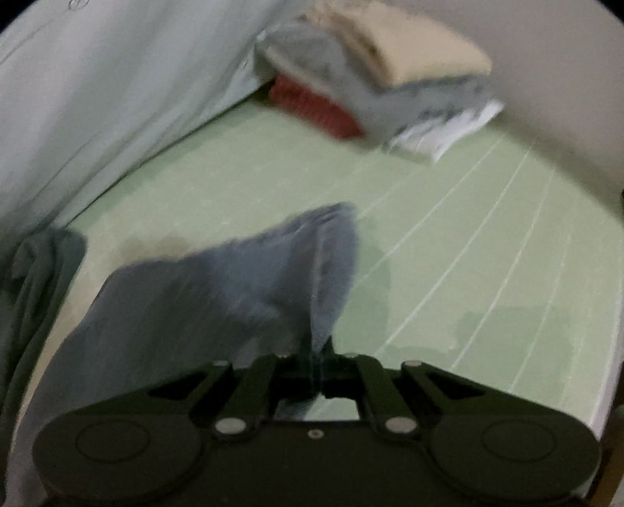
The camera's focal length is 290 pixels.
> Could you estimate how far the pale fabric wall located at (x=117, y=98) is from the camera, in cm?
24.7 centimetres.
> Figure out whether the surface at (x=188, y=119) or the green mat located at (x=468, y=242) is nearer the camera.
The green mat located at (x=468, y=242) sits closer.
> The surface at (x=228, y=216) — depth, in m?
I'd say 0.281 metres.
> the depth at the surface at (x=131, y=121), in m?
The depth is 0.289 metres.
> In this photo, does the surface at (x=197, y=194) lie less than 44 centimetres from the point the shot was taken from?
Yes.
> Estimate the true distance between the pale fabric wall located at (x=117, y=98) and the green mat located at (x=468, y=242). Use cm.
About 42.9 centimetres.
